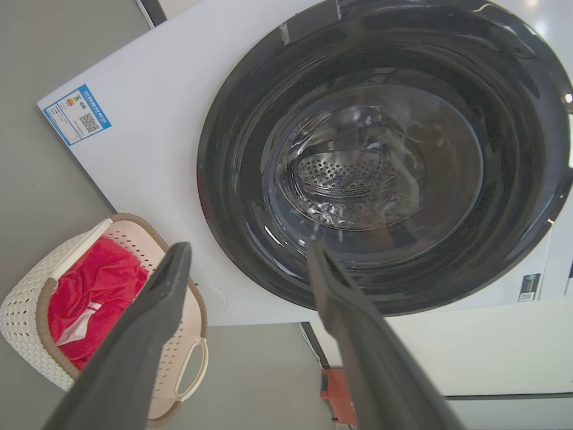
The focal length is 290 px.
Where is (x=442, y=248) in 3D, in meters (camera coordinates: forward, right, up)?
(0.506, 0.255, -0.056)

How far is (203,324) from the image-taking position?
1.789ft

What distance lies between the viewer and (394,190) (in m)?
0.519

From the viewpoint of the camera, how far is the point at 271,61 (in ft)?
1.204

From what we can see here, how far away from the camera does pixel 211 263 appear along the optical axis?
0.607 meters

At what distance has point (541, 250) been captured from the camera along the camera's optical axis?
48.9cm

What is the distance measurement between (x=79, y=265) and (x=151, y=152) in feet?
0.723

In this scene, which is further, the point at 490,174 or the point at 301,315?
the point at 301,315

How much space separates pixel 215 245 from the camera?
0.574 metres

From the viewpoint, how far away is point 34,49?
490 millimetres

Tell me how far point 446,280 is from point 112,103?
2.071 feet

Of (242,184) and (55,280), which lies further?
(242,184)

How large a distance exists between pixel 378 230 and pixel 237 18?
409mm

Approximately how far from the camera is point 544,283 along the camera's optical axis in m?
0.521

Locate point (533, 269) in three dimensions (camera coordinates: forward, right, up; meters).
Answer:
(0.508, 0.405, -0.090)

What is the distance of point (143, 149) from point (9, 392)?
16.69 inches

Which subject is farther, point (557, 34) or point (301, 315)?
point (301, 315)

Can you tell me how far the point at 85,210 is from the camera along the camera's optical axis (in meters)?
0.534

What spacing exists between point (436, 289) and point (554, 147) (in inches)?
10.43

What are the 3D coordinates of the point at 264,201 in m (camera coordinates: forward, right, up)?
(0.511, -0.040, 0.024)

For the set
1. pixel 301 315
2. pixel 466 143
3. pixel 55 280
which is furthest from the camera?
pixel 301 315

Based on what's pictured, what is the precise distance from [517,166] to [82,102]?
2.175 feet

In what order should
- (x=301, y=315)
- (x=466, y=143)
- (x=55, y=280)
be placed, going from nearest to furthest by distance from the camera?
(x=55, y=280)
(x=466, y=143)
(x=301, y=315)
